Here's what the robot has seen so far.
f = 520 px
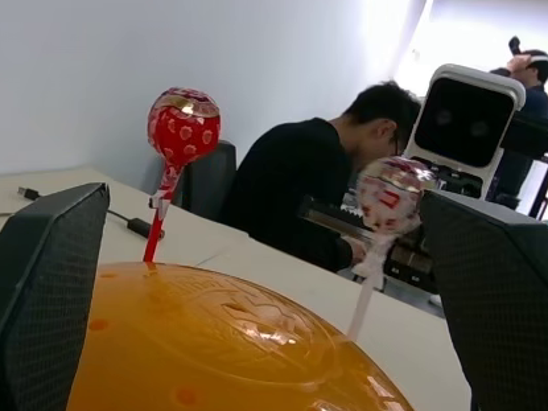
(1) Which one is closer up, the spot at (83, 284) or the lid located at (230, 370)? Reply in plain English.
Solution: Of the spot at (83, 284) and the lid located at (230, 370), the shallower in depth is the spot at (83, 284).
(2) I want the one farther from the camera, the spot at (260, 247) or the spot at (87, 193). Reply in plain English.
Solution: Measured from the camera, the farther of the spot at (260, 247) and the spot at (87, 193) is the spot at (260, 247).
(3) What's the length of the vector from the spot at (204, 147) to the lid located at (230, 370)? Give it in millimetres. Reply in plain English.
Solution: The Euclidean distance from the spot at (204, 147) to the lid located at (230, 370) measures 83 mm.
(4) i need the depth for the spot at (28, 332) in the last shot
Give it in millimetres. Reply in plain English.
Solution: The spot at (28, 332) in the last shot lies at roughly 62 mm from the camera.
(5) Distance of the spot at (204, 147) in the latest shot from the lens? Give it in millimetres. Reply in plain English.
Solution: Judging by eye, the spot at (204, 147) in the latest shot is 180 mm from the camera.
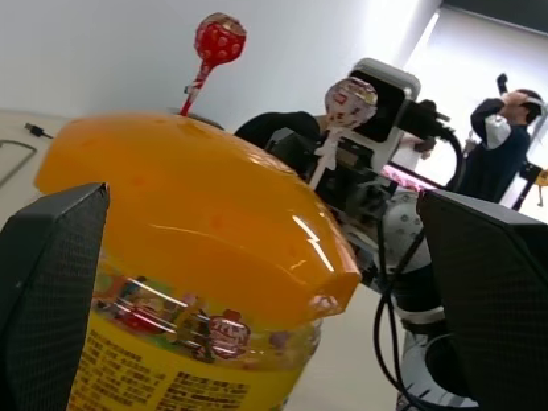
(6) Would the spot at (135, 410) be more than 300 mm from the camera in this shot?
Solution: no
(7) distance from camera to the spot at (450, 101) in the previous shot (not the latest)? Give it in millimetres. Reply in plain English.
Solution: The z-distance from the camera to the spot at (450, 101) in the previous shot (not the latest) is 269 mm.
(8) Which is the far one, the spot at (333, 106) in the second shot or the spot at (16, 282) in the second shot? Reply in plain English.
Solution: Of the spot at (333, 106) in the second shot and the spot at (16, 282) in the second shot, the more distant from the viewpoint is the spot at (333, 106) in the second shot.
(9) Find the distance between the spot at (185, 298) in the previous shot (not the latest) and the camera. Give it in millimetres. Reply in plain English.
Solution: The camera sees the spot at (185, 298) in the previous shot (not the latest) at a depth of 134 mm.
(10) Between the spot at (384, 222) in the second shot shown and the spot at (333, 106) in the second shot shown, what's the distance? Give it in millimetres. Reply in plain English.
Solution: The distance from the spot at (384, 222) in the second shot shown to the spot at (333, 106) in the second shot shown is 129 mm.
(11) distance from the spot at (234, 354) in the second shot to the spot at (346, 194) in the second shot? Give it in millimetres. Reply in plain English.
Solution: The distance separating the spot at (234, 354) in the second shot and the spot at (346, 194) in the second shot is roughly 192 mm.
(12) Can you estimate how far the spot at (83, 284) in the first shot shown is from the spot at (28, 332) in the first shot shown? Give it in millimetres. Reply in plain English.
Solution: The estimated distance from the spot at (83, 284) in the first shot shown to the spot at (28, 332) in the first shot shown is 25 mm.
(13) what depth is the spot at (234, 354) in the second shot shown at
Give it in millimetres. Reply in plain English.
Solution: Judging by eye, the spot at (234, 354) in the second shot shown is 170 mm from the camera.
